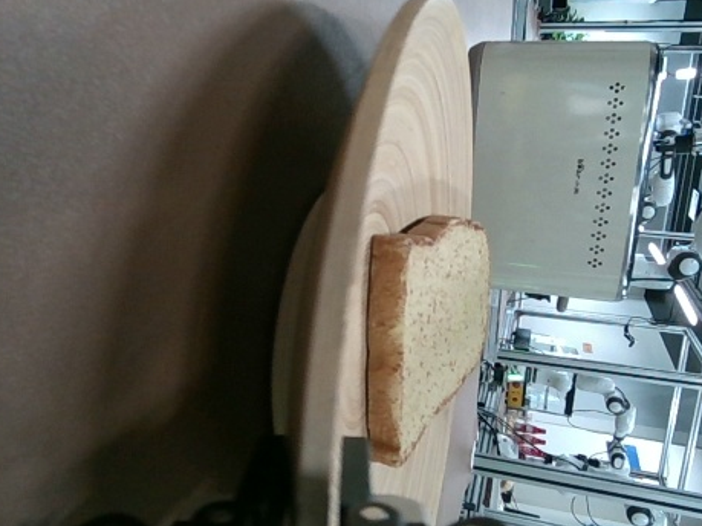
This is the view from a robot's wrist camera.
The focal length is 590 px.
[request] toast visible?
[reply] Yes.
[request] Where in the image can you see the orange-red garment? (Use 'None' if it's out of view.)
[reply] None
[request] Report the depth difference of the spot at pixel (291, 291) with respect to the spot at pixel (227, 201). I need it in cm. Leave out the unit.
[reply] 3.5
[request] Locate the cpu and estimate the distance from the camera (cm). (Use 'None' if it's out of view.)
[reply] None
